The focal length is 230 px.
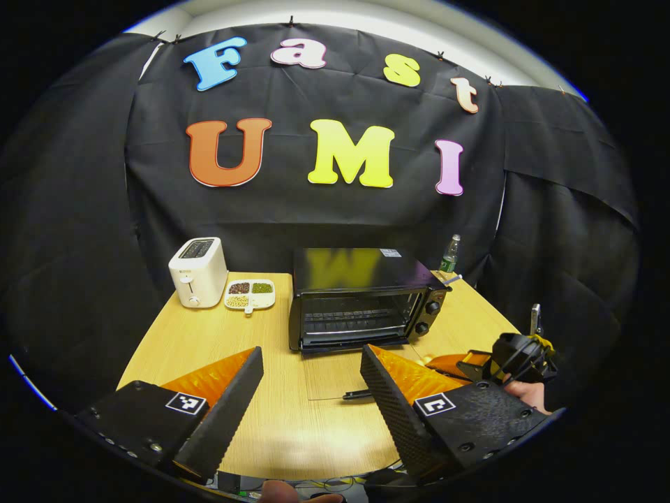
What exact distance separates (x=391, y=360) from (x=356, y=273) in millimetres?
359

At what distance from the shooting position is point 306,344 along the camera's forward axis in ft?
1.488

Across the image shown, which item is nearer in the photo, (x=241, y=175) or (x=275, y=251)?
(x=241, y=175)

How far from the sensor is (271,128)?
26.78 inches

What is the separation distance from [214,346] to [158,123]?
0.915 metres

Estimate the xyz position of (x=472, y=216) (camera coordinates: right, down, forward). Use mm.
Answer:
(713, -208, 977)

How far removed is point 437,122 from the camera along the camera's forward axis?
77.4cm

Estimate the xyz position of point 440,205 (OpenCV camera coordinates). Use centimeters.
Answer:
(49.0, -24.0, 92.7)

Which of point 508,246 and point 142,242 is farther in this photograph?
point 508,246

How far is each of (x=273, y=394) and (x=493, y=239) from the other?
1.330m

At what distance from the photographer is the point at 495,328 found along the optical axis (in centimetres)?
55.4

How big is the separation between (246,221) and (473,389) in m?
0.841

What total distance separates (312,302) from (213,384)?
0.320 m

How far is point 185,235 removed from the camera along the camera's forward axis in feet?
2.390

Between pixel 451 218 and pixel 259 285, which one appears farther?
pixel 451 218

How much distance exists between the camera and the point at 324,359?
0.451m

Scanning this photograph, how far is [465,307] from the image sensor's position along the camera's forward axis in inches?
26.44

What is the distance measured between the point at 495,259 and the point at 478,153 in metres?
0.656

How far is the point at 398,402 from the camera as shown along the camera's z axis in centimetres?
7.6

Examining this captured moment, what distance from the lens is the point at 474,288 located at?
1163mm

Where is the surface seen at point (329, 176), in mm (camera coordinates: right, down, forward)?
(-19, -325, 805)
